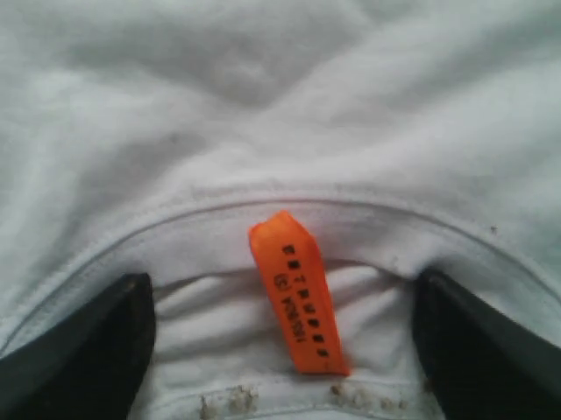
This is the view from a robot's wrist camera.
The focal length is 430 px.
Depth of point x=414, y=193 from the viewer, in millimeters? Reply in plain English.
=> From where the picture was taken, point x=414, y=193 is about 107 millimeters away.
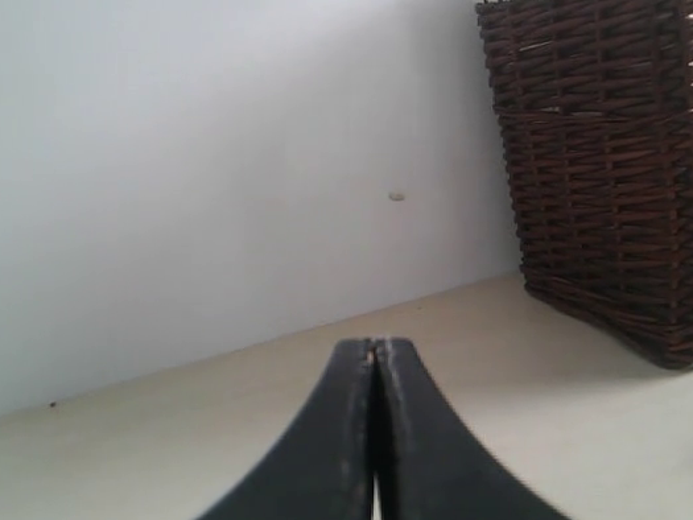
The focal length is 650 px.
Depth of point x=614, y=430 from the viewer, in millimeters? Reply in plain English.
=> From where the picture was taken, point x=614, y=430 is about 454 millimeters away.
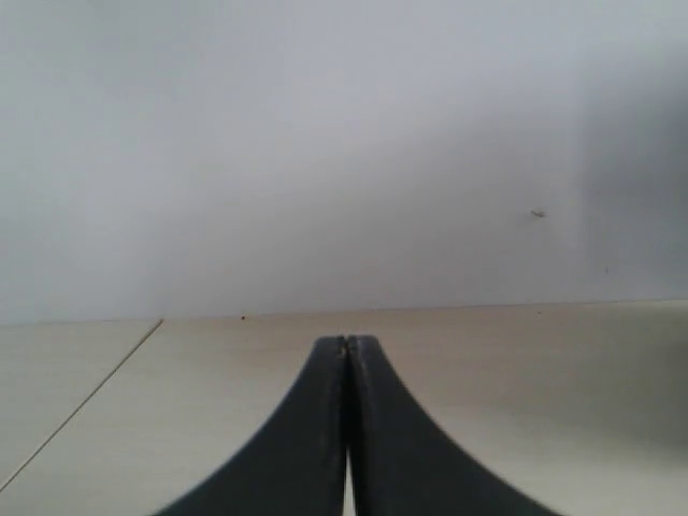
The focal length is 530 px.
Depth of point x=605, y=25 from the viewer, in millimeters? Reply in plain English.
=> From where the picture was taken, point x=605, y=25 is about 566 millimeters away.
